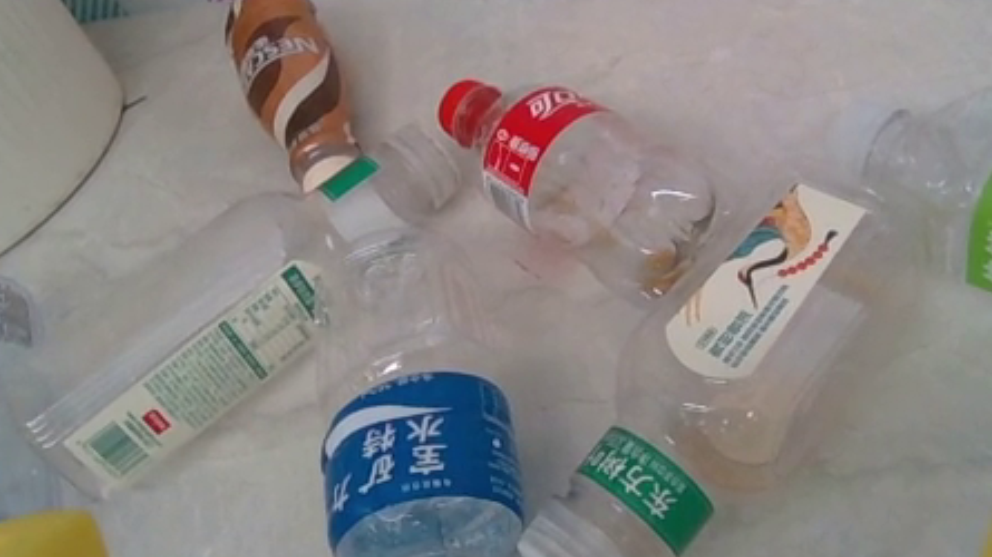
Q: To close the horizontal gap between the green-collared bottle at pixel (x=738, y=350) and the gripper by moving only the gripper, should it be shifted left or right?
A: right
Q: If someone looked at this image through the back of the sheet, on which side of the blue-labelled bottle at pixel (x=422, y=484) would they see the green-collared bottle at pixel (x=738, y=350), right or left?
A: left
